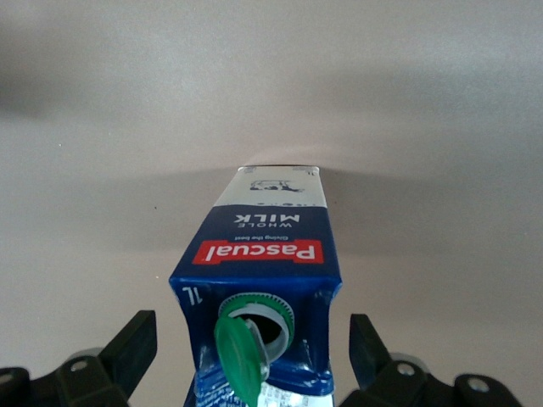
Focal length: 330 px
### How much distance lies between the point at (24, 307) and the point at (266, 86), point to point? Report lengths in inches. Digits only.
15.0

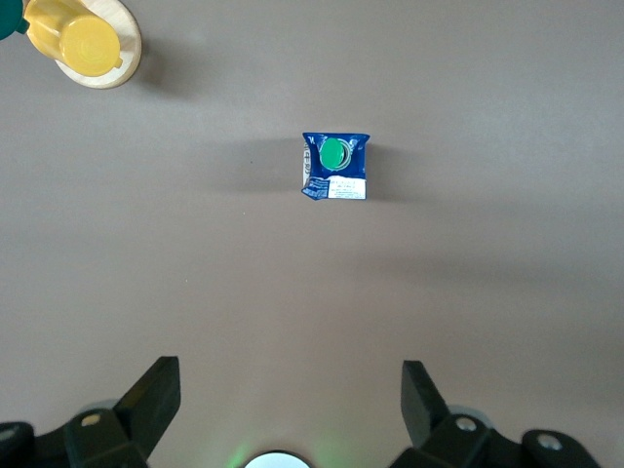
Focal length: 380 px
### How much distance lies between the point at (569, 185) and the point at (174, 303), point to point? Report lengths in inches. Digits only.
26.6

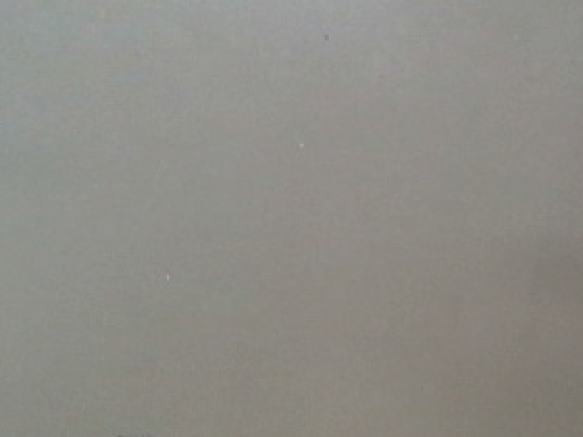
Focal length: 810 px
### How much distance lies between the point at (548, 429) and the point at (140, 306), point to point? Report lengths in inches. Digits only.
13.4

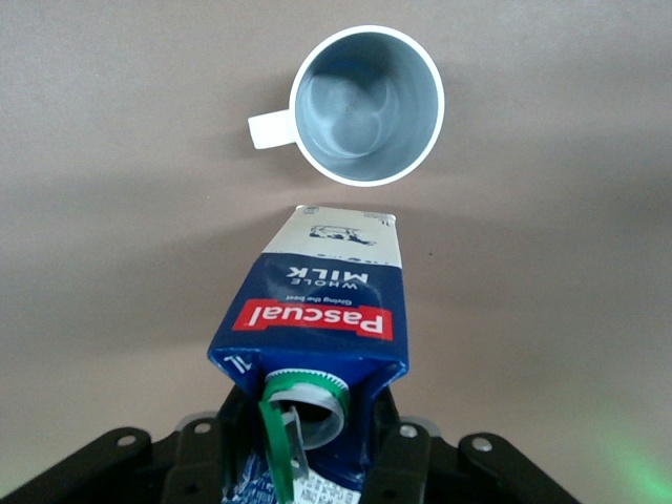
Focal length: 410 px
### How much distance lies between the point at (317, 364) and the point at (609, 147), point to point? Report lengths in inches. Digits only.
12.7

